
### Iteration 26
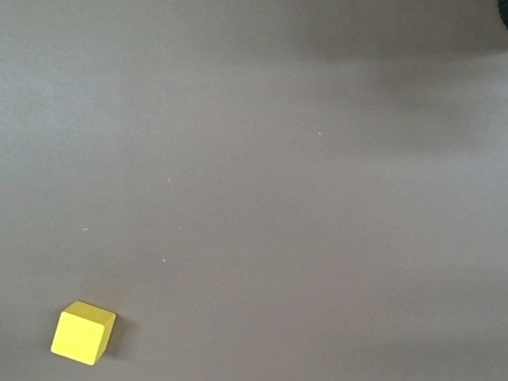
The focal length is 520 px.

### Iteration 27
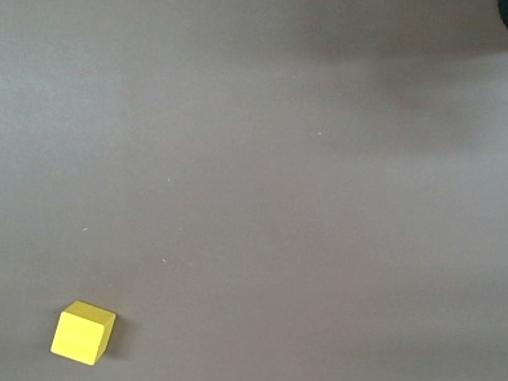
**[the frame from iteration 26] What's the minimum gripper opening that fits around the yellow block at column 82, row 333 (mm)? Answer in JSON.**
{"estimate_mm": 58}

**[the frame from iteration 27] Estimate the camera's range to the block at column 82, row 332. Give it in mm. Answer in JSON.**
{"estimate_mm": 554}

